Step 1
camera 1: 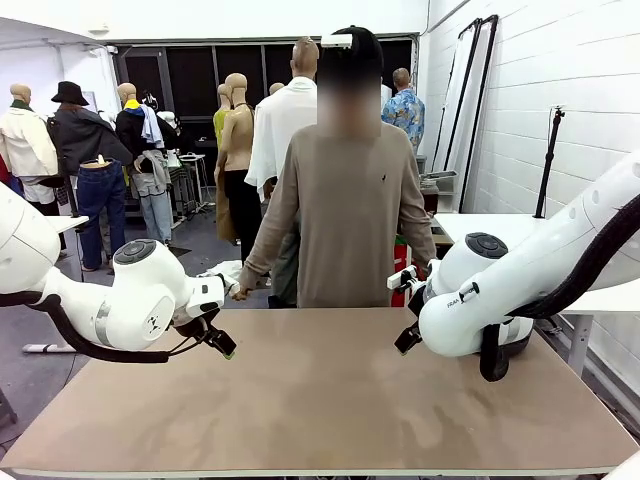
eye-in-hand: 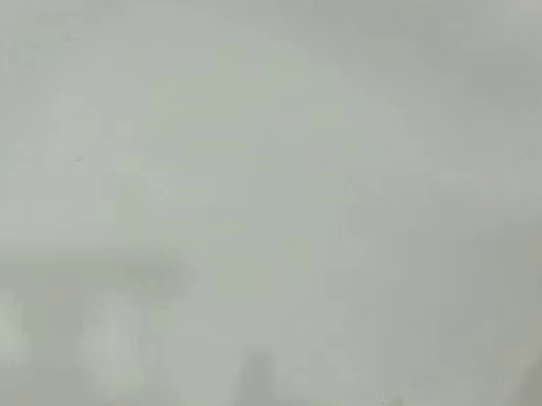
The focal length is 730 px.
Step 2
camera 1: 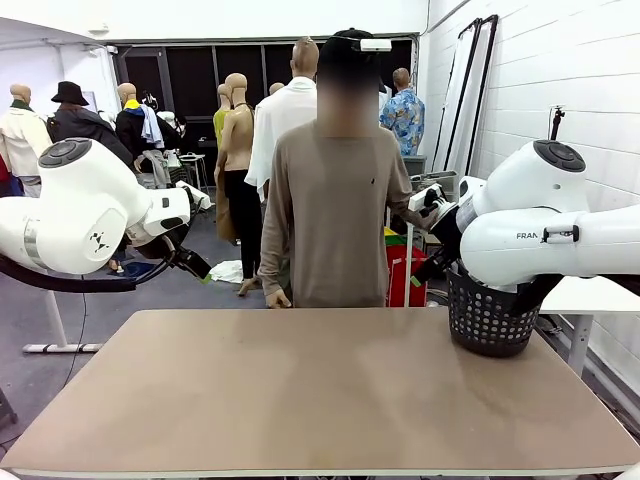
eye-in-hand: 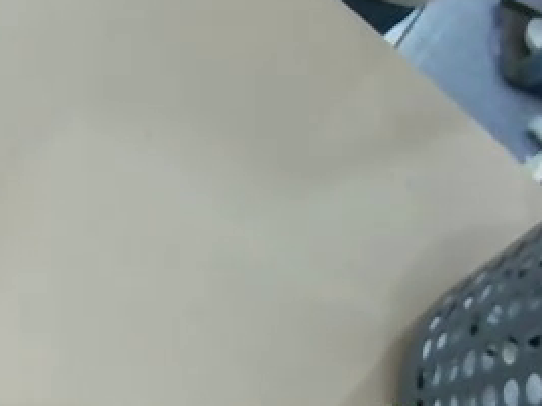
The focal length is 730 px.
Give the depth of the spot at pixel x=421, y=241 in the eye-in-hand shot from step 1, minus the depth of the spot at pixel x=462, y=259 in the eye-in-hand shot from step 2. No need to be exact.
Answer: -26 centimeters
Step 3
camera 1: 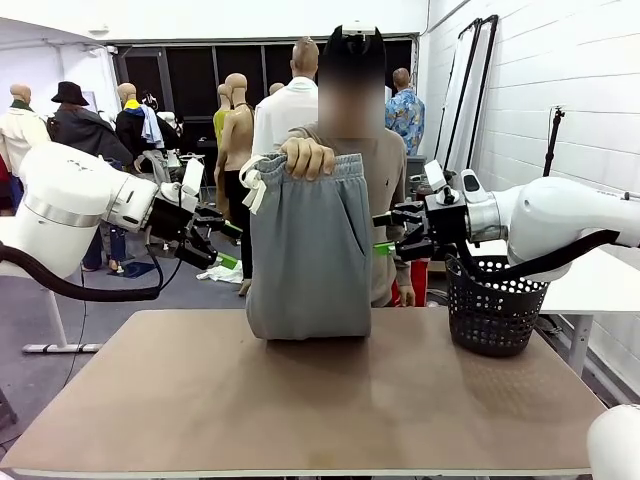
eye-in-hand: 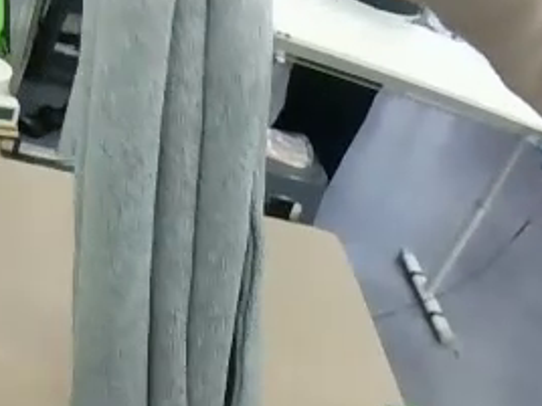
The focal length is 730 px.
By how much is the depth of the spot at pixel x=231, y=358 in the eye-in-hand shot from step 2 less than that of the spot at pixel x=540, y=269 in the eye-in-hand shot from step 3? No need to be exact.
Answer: 286 centimeters
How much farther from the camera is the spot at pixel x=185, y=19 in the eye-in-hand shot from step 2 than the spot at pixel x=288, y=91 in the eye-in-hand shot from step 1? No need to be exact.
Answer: 25 centimeters
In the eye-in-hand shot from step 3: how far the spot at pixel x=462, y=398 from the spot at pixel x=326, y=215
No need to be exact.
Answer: 98 centimeters
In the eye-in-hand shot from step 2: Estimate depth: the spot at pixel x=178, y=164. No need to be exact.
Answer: 48 centimeters
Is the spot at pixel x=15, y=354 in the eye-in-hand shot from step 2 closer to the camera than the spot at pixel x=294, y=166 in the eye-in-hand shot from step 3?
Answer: yes
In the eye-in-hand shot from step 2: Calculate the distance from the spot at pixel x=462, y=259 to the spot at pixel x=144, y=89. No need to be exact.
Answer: 26 centimeters
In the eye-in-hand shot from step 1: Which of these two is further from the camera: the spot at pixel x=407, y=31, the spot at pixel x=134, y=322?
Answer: the spot at pixel x=407, y=31
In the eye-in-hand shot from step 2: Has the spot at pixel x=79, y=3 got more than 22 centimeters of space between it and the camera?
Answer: yes
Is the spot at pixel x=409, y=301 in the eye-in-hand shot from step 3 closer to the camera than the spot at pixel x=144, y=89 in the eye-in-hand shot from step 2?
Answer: no
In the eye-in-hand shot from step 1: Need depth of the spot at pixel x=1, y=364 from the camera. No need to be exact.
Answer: 22 centimeters
